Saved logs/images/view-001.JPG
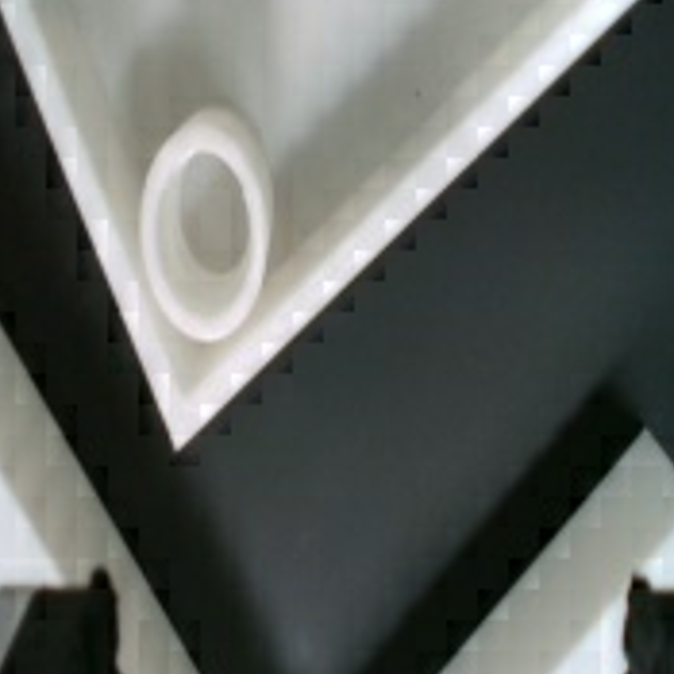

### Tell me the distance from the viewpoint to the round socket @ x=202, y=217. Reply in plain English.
Maybe 181 mm.

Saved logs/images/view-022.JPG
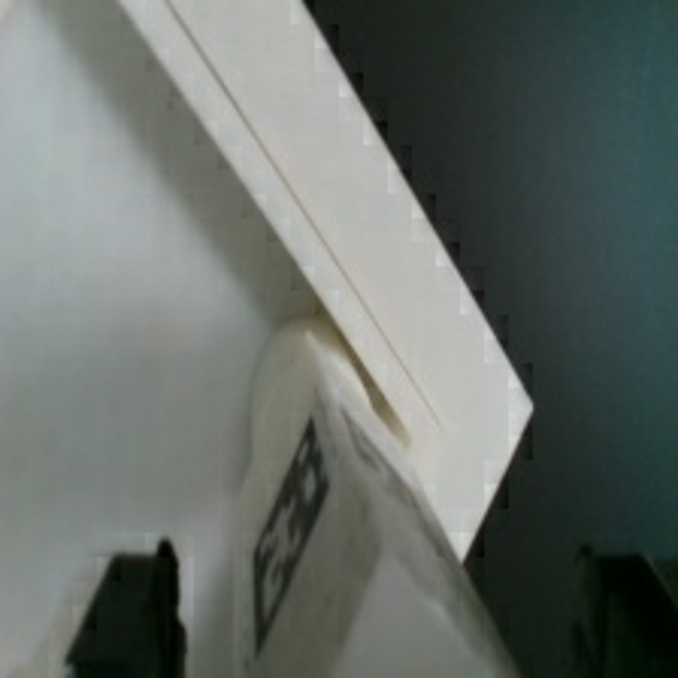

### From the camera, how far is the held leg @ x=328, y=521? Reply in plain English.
Maybe 72 mm.

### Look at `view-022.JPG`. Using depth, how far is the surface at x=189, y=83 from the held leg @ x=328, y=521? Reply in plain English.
Somewhere around 67 mm.

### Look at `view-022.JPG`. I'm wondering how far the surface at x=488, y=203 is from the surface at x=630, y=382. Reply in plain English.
They're about 71 mm apart.

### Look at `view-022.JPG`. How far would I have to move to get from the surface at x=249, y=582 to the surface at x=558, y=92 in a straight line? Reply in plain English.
About 135 mm, straight-line.

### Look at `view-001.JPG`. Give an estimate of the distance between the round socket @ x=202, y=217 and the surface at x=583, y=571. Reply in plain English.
It's about 133 mm.

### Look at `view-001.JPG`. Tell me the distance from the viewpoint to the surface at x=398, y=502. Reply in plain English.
I'd estimate 204 mm.

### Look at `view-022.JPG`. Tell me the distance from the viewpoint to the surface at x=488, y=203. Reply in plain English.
It's about 157 mm away.

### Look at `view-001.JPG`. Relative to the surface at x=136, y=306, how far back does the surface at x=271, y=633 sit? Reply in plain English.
The surface at x=271, y=633 is farther by 54 mm.

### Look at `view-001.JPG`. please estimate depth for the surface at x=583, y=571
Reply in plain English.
Around 193 mm.

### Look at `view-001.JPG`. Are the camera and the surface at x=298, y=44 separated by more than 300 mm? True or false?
False.

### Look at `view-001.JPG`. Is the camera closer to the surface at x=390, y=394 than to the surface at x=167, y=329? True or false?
False.

